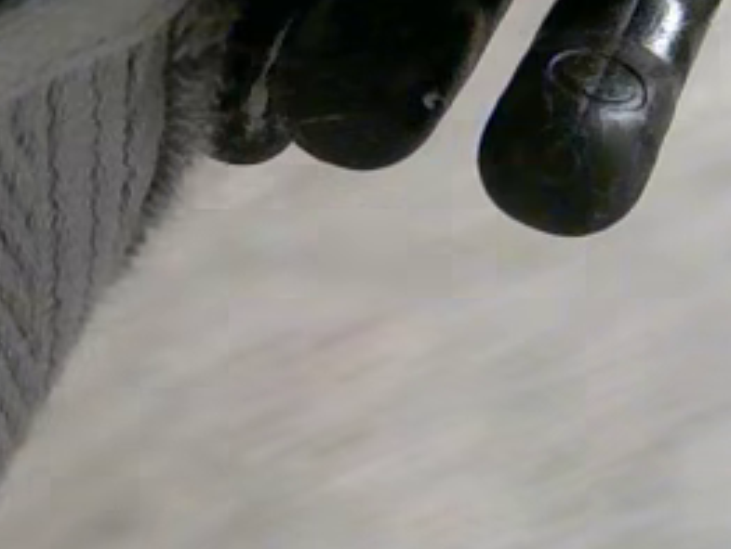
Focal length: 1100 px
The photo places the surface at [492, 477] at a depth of 580 mm.
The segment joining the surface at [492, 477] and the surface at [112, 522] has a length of 194 mm.
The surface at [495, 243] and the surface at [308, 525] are 190 mm apart.
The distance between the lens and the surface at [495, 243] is 628 mm.
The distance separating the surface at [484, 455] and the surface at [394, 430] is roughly 48 mm.
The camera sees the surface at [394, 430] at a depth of 576 mm.
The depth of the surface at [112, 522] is 528 mm.
